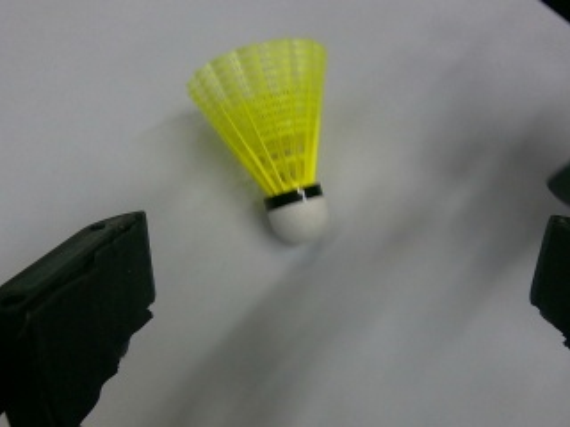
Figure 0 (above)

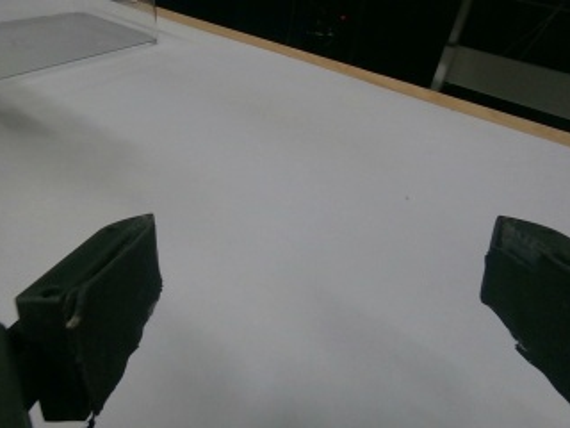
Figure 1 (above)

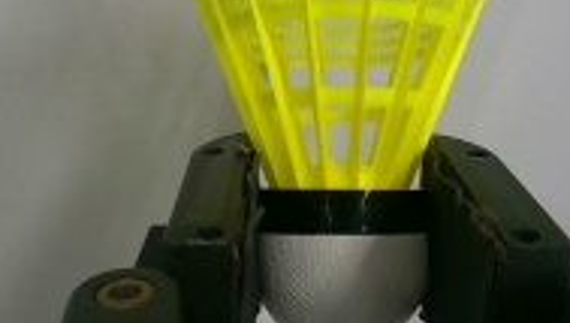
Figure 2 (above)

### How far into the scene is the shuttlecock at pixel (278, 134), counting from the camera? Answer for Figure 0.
16.0 centimetres

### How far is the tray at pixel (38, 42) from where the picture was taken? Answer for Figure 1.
41.3 centimetres

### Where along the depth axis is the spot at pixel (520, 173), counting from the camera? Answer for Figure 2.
17.9 centimetres

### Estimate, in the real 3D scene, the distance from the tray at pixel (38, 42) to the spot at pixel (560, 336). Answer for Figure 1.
51.2 centimetres

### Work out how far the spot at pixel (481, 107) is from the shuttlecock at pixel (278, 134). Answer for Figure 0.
14.4 centimetres

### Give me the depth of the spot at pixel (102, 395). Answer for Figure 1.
6.6 centimetres

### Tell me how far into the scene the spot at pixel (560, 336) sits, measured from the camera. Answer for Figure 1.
7.1 centimetres

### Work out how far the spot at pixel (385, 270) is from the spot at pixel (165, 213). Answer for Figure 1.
13.2 centimetres

